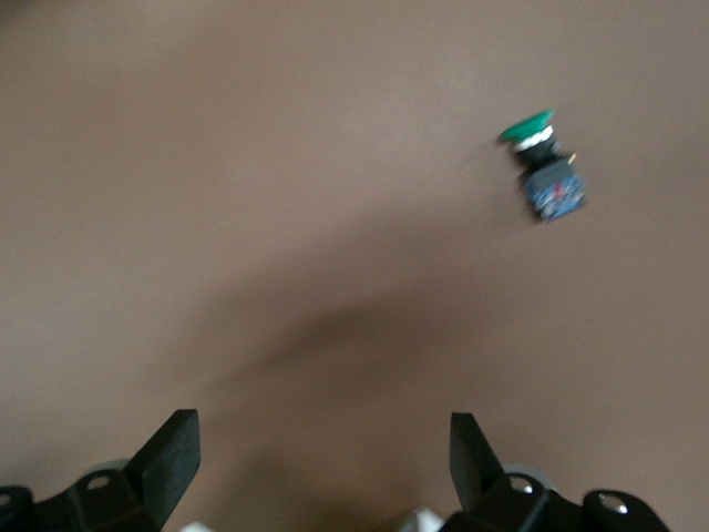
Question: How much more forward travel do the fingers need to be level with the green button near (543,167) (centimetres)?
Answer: Around 17.6 cm to go.

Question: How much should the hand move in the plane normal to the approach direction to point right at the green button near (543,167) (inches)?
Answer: It's 6.1 in to the right and 4.6 in up.

